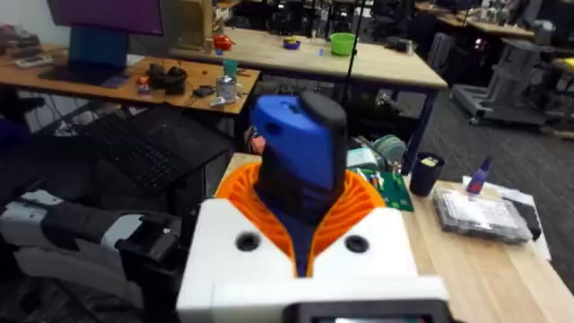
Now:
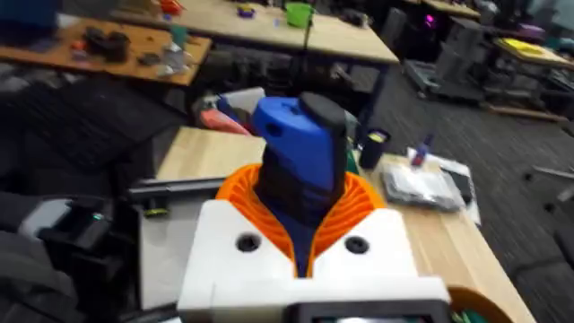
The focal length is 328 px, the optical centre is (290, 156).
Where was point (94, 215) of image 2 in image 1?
[163, 230]
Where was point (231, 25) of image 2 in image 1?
[278, 57]
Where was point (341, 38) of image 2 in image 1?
[385, 64]
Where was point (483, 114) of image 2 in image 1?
[546, 140]
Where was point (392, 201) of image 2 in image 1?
[448, 229]
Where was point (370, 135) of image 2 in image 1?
[420, 160]
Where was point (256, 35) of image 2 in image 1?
[301, 65]
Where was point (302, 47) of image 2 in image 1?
[346, 74]
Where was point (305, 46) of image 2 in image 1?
[348, 73]
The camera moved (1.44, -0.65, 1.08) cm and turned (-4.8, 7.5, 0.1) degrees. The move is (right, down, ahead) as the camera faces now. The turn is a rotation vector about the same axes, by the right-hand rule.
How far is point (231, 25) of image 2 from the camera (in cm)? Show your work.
In image 1: (278, 57)
Lens distortion: small
Corrected for the turn = (278, 57) rotated by (4.8, -7.5, -0.1) degrees = (233, 25)
Parallax in x = 233 - 231 = 2 px, too small to triangulate
Estimated depth ≈ 225.7 cm
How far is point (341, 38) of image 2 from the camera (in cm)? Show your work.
In image 1: (385, 64)
Lens distortion: small
Corrected for the turn = (385, 64) rotated by (4.8, -7.5, -0.1) degrees = (342, 37)
Parallax in x = 342 - 341 = 1 px, too small to triangulate
Estimated depth ≈ 253.6 cm
